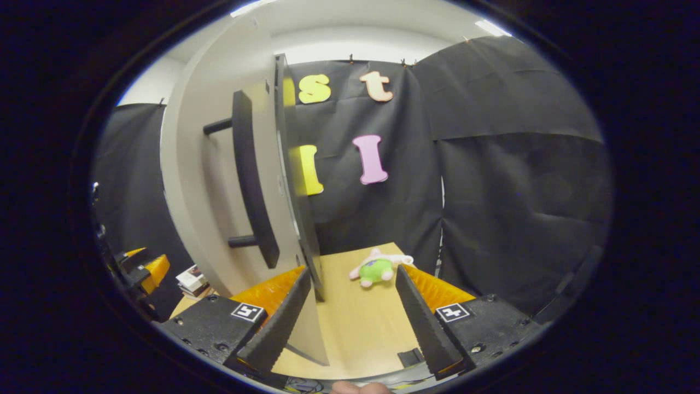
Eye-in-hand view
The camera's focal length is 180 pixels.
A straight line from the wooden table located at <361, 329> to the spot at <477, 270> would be 0.828 m long.
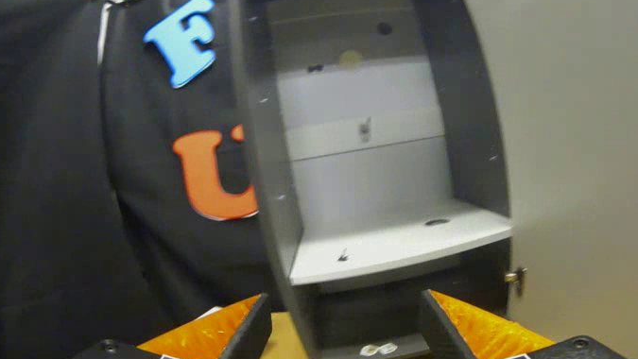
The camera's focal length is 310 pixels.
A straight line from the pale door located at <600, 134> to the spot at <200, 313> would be 1.103 m long.
